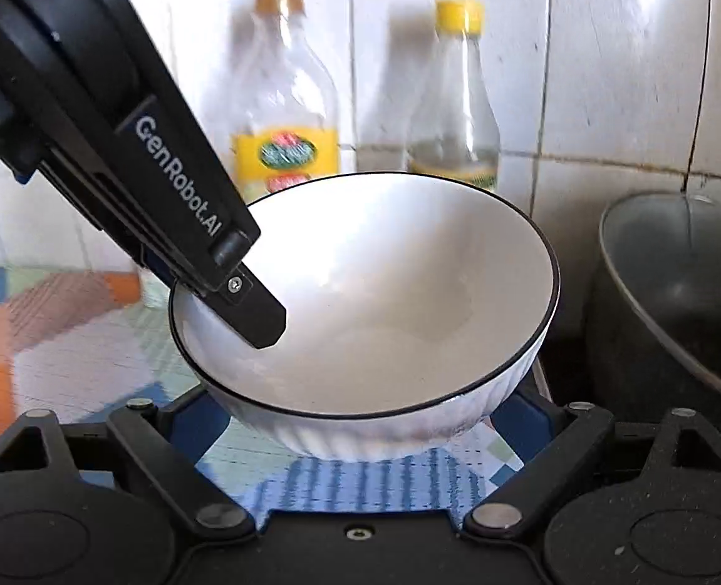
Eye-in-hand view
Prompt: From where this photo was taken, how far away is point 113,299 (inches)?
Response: 15.9in

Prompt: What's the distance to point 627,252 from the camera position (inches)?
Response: 11.3in

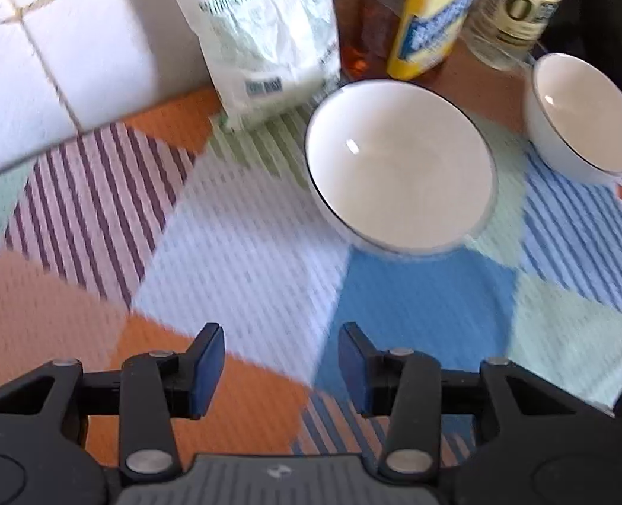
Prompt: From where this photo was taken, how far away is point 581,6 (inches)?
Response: 14.9in

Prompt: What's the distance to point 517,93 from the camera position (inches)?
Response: 14.1in

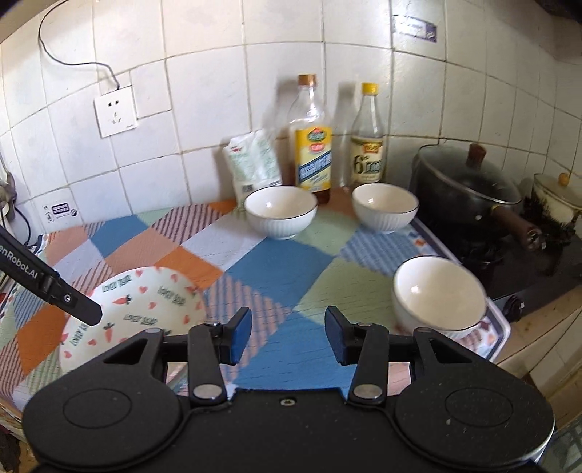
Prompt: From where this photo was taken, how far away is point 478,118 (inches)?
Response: 20.6in

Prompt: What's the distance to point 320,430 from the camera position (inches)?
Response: 1.9in

